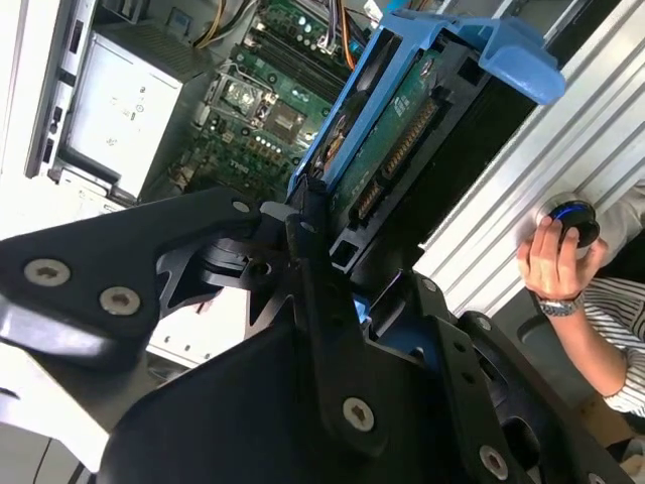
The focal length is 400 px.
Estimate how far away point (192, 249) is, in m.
0.093
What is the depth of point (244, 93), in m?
0.477
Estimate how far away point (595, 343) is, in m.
0.678
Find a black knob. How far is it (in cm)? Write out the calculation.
Pixel: (576, 214)
Edges: (565, 202), (591, 242)
Span in pixels = sqrt((591 - 565)^2 + (242 - 202)^2) = 48 px
Real span ≈ 6.2 cm
Depth = focal length * real span / span in pixels = 400 * 6.2 / 48 = 51.7 cm
